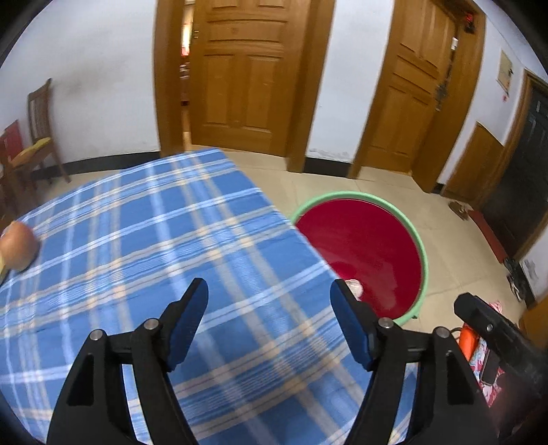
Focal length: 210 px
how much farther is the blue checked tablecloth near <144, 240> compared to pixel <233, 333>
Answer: 55 mm.
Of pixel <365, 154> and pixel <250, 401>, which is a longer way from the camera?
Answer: Pixel <365, 154>.
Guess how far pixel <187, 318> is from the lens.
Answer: 84 mm.
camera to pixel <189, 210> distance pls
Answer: 263 mm.
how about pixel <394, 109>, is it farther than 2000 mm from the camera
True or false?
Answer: False.
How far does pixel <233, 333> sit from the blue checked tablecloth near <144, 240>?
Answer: 151 mm.
